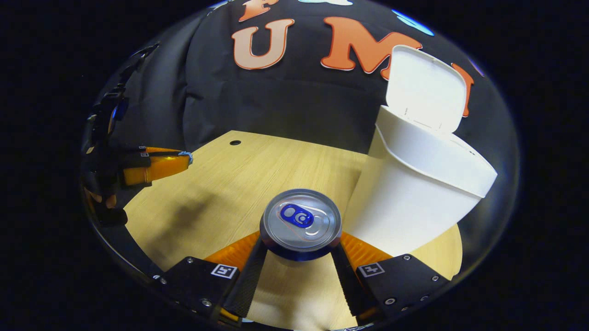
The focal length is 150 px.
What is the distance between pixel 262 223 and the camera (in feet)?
0.328

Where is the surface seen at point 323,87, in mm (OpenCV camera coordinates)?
(101, -346, 453)

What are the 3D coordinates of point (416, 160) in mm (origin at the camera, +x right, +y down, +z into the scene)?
(130, -12, 119)

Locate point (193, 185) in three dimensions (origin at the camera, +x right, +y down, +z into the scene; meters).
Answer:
(-0.325, 0.057, 0.381)

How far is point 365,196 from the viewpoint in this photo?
0.207 m

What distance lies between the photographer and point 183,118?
0.520 meters

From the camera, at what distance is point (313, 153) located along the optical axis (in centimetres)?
59.7

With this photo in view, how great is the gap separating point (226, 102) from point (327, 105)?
1.719 feet

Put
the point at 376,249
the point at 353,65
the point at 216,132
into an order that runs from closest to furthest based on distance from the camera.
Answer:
the point at 376,249 → the point at 353,65 → the point at 216,132

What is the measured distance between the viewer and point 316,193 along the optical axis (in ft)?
0.360

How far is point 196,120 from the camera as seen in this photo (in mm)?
585

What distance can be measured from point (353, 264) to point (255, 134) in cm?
76.7

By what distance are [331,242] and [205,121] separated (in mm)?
813

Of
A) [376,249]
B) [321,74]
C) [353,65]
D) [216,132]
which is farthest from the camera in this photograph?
[216,132]

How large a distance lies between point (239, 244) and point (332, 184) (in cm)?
36.6

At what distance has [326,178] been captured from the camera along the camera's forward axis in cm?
46.0

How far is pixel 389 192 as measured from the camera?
0.160 metres

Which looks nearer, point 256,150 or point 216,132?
point 256,150

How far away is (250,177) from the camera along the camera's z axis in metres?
0.445

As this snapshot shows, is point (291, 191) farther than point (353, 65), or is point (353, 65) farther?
point (353, 65)

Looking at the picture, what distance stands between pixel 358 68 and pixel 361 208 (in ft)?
1.600

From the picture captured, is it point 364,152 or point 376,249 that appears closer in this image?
point 376,249

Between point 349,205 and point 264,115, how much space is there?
1.888 ft
